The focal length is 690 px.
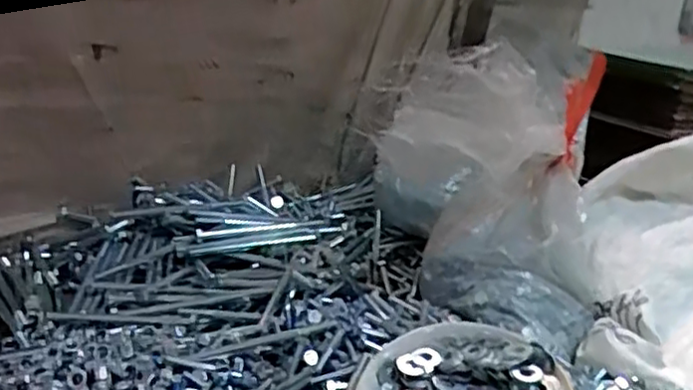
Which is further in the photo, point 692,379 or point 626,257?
point 626,257

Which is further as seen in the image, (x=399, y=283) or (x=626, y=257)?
(x=399, y=283)

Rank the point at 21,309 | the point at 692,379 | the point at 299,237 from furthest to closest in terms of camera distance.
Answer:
the point at 299,237, the point at 21,309, the point at 692,379

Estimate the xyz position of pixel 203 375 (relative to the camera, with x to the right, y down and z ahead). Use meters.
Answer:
(-0.120, 0.151, 0.575)

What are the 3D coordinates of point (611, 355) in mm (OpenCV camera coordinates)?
(225, 136, 582)

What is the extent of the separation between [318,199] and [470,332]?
2.067 ft

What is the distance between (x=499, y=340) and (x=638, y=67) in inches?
33.37

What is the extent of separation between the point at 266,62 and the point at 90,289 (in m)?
0.44

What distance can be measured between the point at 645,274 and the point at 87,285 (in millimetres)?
567

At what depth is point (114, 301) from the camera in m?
0.72

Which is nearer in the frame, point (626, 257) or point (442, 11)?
point (626, 257)

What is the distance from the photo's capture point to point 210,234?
0.76 meters

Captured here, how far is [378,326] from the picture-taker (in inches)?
23.26

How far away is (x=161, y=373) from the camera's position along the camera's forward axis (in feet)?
1.86

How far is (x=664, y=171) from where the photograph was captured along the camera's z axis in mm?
821

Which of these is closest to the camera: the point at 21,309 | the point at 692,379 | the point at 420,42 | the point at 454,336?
the point at 454,336

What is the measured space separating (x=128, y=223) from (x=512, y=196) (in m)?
0.43

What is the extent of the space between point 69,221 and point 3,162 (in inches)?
4.36

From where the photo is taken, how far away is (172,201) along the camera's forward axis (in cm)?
79.7

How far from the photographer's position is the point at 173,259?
0.77 m

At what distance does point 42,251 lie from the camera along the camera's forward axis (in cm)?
82.7

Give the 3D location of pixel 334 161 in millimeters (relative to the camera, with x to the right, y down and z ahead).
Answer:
(-20, -54, 1107)

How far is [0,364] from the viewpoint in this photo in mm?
594
